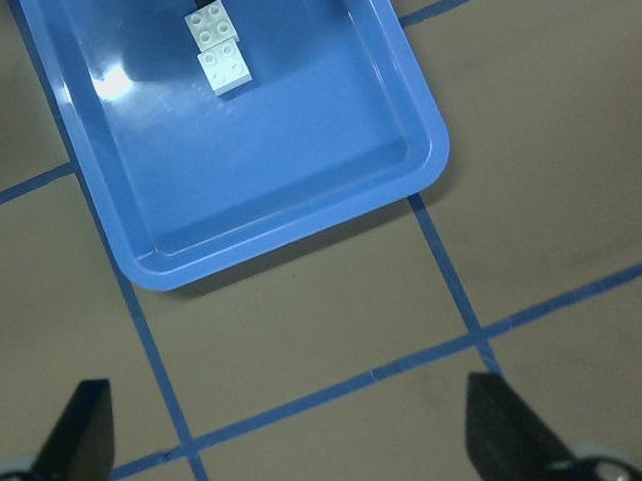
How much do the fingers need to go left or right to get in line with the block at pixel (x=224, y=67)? The left-right offset of the block at pixel (x=224, y=67) with respect to the end effector is 2.7 cm to the left.
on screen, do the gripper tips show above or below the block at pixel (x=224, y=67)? In the photo, the gripper tips are below the block at pixel (x=224, y=67).
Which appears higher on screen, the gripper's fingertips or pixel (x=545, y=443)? In the shot, the gripper's fingertips appear higher than pixel (x=545, y=443).
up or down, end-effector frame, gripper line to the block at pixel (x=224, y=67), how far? In the eye-in-hand camera, the up/down gap between the gripper's aim and the block at pixel (x=224, y=67) is 11.2 cm up.
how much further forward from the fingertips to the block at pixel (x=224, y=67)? Counting only the direction the gripper points, the block at pixel (x=224, y=67) is ahead of the jaw tips by 31.2 cm.
